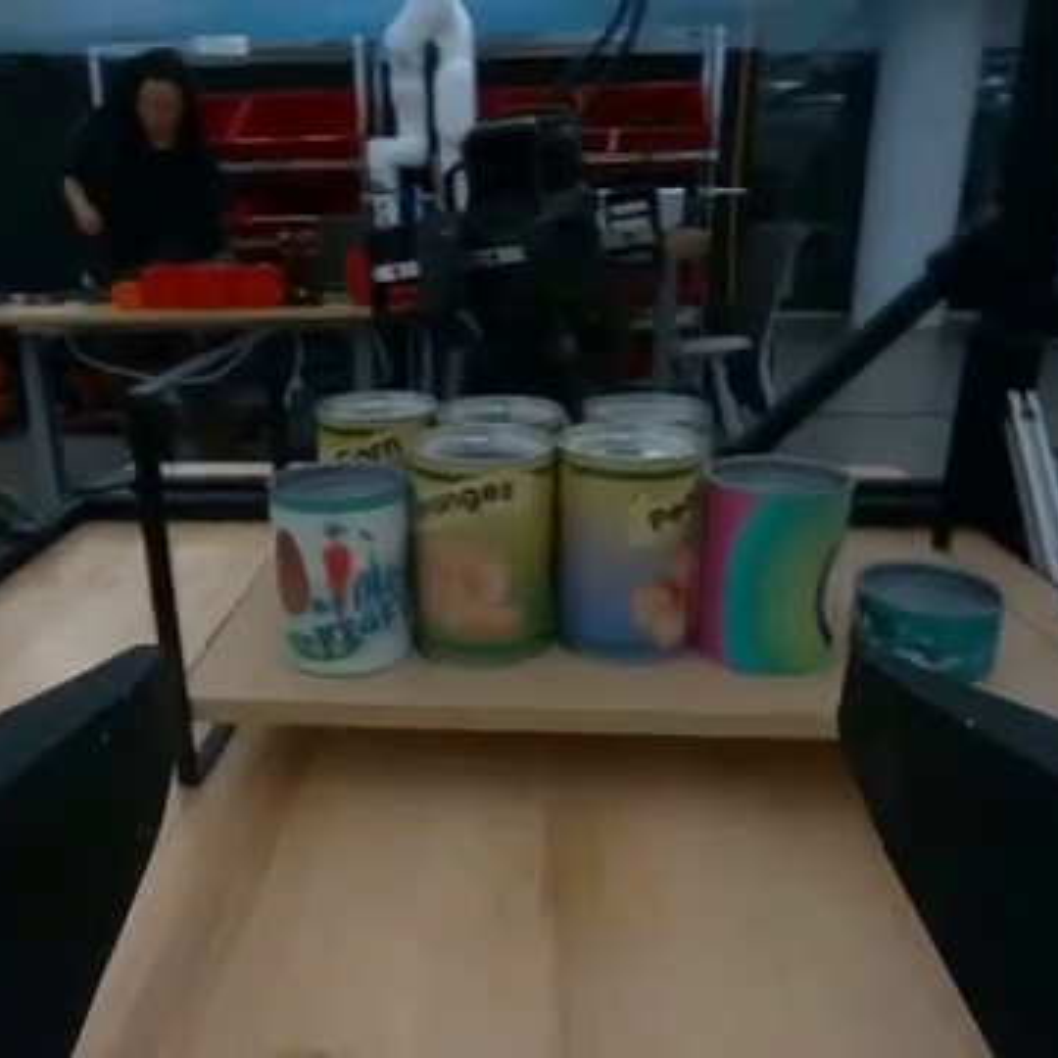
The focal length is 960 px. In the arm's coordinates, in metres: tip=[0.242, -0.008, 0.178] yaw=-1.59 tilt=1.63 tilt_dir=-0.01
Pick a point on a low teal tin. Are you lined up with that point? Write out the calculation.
Low teal tin: at (927, 606)
Going straight down, the gripper lands: below the picture
Gap right in the picture ≈ 0.198 m
Gap up in the picture ≈ 0.294 m
Picture right, in the arm's axes = (cos(yaw), sin(yaw)) = (cos(-1.59), sin(-1.59)) = (-0.019, -1.000)
Picture up, in the arm's axes = (-sin(yaw), cos(yaw)) = (1.000, -0.019)
Move = gap right · picture right + gap up · picture up = 0.198 · (-0.019, -1.000) + 0.294 · (1.000, -0.019) = (0.290, -0.204) m
Target = tip + move = (0.242, -0.008) + (0.290, -0.204) = (0.532, -0.212) m
Length of the move = √(0.290² + (-0.204)²) = 0.355 m
Lined up (within 0.02 m)? 0.355 ≥ 0.02, so no
